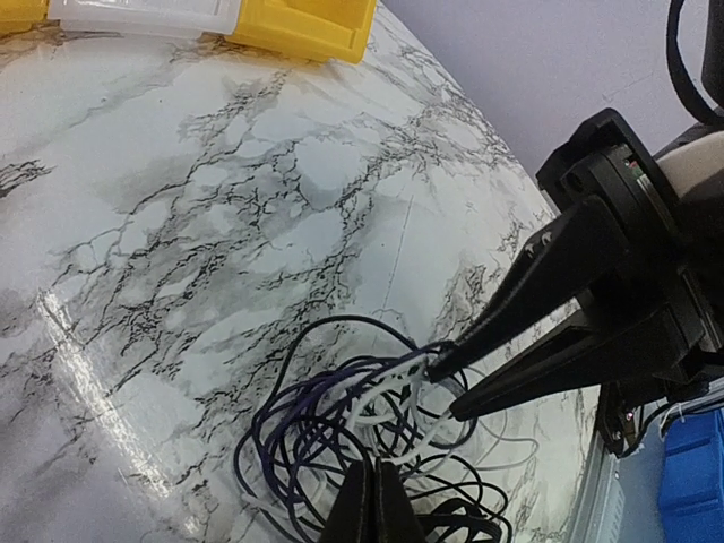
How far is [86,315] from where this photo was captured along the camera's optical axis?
117 millimetres

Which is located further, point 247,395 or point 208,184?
point 208,184

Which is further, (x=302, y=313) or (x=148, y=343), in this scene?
(x=302, y=313)

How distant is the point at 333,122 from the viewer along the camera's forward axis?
268mm

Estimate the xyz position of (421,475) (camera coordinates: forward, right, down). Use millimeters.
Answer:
(179, 27, 102)

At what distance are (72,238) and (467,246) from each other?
275mm

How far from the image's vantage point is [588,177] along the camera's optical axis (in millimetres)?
100

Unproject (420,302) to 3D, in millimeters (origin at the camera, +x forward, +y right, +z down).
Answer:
(239, 32, 15)

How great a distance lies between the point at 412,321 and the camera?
22.6 centimetres

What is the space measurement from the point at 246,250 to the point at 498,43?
0.56 meters

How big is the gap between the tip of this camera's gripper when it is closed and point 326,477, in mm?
67

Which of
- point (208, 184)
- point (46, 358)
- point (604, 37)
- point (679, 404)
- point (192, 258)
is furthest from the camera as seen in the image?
point (679, 404)

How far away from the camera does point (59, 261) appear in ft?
0.38

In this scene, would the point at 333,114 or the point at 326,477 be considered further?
the point at 333,114

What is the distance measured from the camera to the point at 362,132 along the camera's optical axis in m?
0.29

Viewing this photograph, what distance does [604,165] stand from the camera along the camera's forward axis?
98mm

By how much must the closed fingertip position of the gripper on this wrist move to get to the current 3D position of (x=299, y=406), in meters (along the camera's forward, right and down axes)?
(0.055, -0.029, -0.001)

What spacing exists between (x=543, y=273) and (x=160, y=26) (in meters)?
0.24

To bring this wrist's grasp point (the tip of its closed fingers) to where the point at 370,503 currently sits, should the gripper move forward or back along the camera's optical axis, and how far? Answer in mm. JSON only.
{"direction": "back", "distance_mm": 18}

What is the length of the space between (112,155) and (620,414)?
1.710 feet

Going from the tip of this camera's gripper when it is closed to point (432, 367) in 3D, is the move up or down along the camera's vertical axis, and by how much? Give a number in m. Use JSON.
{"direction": "up", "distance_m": 0.023}

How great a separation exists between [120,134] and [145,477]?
15.8 centimetres

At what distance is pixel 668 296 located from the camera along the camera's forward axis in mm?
91

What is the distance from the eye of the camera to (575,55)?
0.46 meters

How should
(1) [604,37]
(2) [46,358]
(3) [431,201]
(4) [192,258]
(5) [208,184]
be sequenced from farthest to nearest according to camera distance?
(1) [604,37]
(3) [431,201]
(5) [208,184]
(4) [192,258]
(2) [46,358]

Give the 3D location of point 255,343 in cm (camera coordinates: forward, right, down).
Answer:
(15.9, -4.9, 2.8)

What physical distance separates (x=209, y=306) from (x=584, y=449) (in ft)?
1.13
